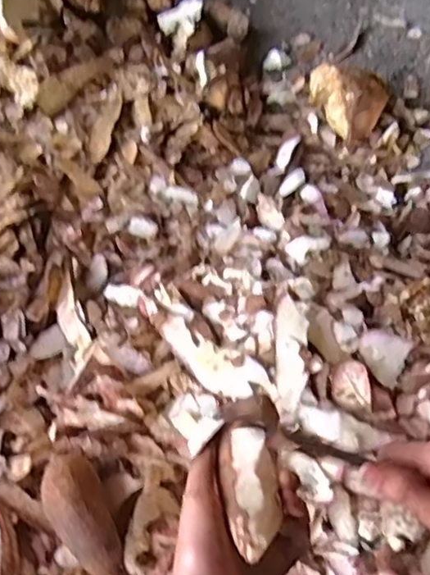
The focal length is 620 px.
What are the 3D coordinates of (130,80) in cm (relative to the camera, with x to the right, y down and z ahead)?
(-10.4, -25.5, 77.5)

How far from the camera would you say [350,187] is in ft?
2.381

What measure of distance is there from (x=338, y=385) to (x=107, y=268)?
26.8 centimetres

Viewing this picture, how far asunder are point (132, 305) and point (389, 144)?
381mm

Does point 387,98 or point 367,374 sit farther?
point 387,98

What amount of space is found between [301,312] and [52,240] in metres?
0.275

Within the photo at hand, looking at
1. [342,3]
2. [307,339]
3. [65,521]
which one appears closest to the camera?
[65,521]

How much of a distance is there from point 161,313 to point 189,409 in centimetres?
9.3

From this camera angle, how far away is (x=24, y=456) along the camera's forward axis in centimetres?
54.4

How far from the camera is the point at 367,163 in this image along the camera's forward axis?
749 mm

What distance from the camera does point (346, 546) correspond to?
1.660 ft

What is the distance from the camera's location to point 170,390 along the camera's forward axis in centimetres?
56.8

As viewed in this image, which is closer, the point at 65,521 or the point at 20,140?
the point at 65,521

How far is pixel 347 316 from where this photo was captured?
57.1 cm

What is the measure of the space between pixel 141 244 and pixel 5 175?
0.522ft

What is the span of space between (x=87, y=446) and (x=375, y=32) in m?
0.668

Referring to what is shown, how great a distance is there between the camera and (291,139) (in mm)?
754

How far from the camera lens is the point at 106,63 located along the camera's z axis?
784mm

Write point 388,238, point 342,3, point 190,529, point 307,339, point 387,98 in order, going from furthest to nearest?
1. point 342,3
2. point 387,98
3. point 388,238
4. point 307,339
5. point 190,529

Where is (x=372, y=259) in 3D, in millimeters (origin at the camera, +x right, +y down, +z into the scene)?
(165, -29, 642)

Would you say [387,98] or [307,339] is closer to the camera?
[307,339]

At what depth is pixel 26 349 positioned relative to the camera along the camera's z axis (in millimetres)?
601

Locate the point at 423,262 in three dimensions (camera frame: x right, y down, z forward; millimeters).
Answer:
(230, -28, 669)
